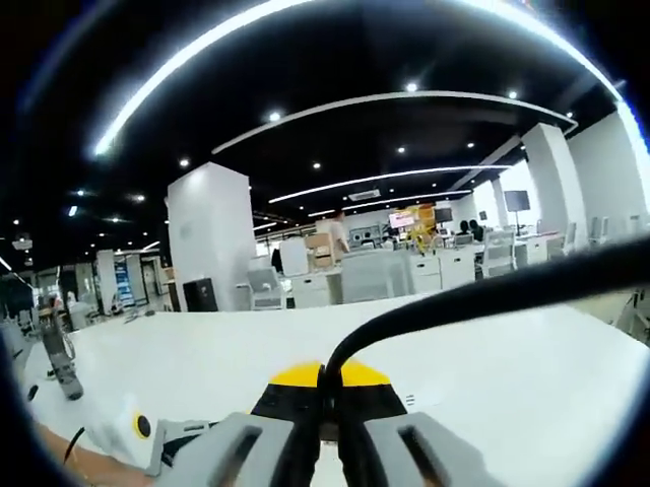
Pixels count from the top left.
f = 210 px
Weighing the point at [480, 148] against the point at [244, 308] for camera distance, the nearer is the point at [244, 308].
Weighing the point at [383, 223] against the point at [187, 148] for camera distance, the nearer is the point at [187, 148].
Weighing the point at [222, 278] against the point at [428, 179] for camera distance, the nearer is the point at [222, 278].
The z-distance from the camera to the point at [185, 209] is 8.3 feet.
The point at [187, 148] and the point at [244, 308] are 8.4 feet apart.
